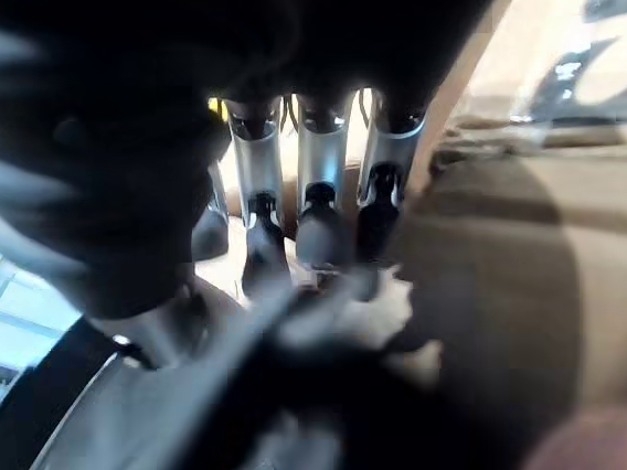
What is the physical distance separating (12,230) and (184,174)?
0.111 feet

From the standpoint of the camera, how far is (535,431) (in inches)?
5.85

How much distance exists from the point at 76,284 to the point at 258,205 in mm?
67

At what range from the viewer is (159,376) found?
4.61 inches

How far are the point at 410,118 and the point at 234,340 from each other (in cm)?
9.5

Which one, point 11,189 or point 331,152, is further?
point 331,152

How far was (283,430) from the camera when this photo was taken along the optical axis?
12.3 cm

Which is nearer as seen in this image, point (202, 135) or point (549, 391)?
point (202, 135)

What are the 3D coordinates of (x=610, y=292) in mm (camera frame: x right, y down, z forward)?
(151, 30, 178)

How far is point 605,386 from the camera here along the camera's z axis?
0.487 ft

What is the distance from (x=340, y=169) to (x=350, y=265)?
0.122 ft

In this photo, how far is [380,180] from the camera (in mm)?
124

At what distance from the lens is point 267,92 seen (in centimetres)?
7.1

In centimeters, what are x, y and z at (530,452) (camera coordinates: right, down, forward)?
(9.1, 9.2, 14.0)

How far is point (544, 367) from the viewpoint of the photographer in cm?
16.5

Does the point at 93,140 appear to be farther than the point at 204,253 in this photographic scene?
No

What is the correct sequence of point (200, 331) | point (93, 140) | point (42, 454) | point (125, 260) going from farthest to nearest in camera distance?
point (42, 454) > point (200, 331) > point (125, 260) > point (93, 140)

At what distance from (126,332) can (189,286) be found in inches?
0.96

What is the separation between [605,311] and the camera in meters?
0.174

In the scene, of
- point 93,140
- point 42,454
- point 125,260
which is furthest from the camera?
point 42,454

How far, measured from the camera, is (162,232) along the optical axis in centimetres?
7.6

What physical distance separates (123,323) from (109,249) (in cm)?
3.1

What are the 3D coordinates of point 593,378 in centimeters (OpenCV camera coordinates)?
(12.5, 6.5, 15.3)
